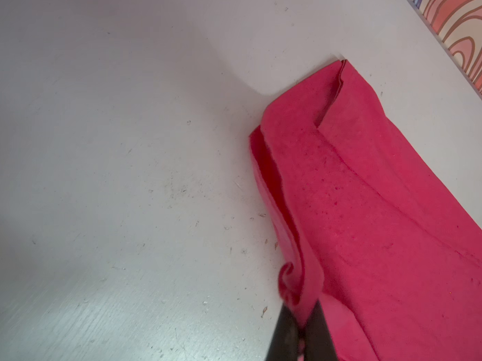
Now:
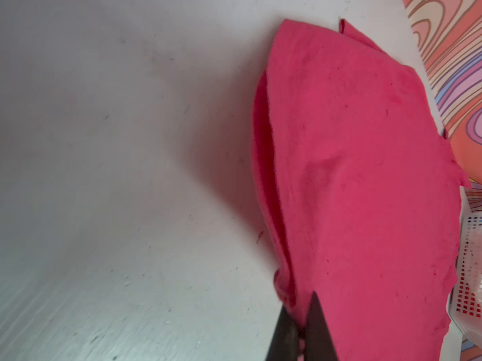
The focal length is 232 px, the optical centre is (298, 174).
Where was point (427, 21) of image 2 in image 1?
[469, 39]
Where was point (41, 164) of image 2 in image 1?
[109, 284]
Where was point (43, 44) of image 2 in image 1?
[107, 211]
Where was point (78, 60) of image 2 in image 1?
[126, 213]
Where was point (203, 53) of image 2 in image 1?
[207, 177]
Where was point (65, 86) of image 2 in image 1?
[119, 232]
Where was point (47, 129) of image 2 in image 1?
[111, 261]
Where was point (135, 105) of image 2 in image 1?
[161, 231]
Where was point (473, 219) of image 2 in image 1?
out of view
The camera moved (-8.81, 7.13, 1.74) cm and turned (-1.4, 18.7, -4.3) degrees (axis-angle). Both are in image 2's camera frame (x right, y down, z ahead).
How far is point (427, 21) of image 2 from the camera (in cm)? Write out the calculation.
Same point in image 1: (469, 39)
Lens distortion: small, but non-square pixels can throw off triangulation
Depth by eye ~ 46.6 cm
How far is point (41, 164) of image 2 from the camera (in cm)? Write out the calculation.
Same point in image 1: (109, 284)
Lens distortion: small, but non-square pixels can throw off triangulation
Depth by eye ~ 11.5 cm
